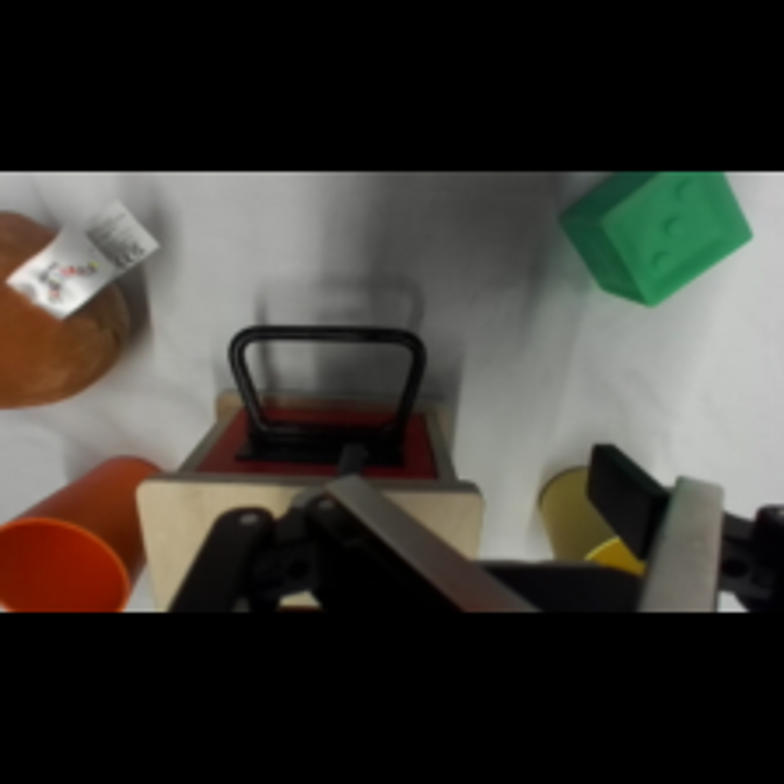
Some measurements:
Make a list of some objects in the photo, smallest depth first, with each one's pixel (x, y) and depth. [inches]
brown plush toy: [43, 358], 8.0 in
green block: [642, 236], 8.2 in
yellow cup: [575, 530], 10.4 in
orange cup: [78, 551], 11.7 in

